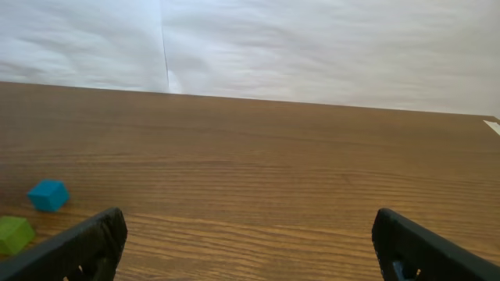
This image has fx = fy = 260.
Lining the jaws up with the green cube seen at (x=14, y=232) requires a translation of 237 millimeters to the left and 126 millimeters down.
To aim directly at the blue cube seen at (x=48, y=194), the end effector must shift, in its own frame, down.
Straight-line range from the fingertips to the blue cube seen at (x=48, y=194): 316 millimeters.
